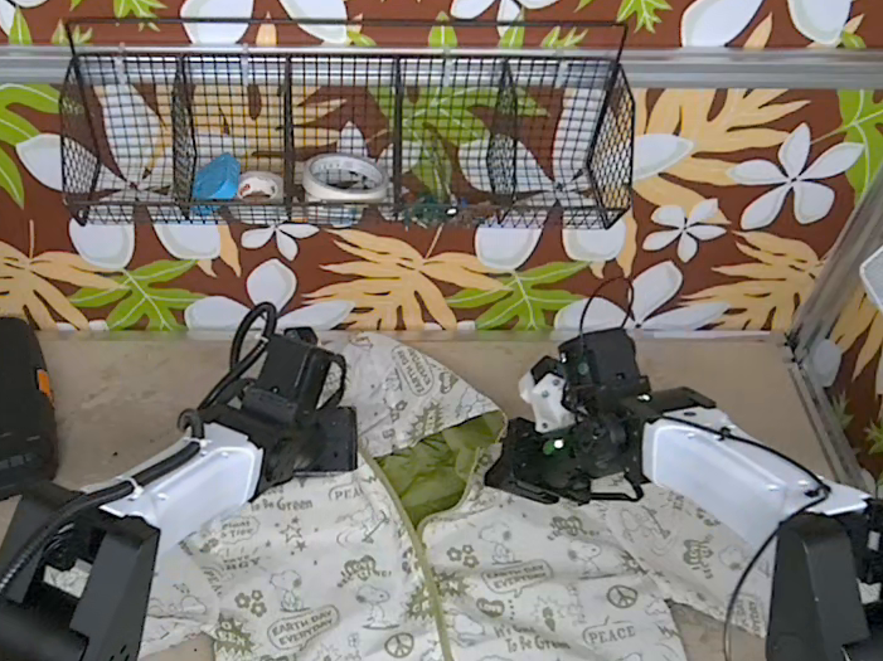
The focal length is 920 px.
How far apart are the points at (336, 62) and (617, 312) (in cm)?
54.4
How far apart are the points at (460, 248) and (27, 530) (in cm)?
74.8
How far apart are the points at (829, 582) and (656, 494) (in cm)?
54.3
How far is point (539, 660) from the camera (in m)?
0.932
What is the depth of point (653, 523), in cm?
104.6
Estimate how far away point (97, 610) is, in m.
0.562
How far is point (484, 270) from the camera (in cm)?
119.2
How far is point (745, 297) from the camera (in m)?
1.234
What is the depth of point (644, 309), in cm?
125.1
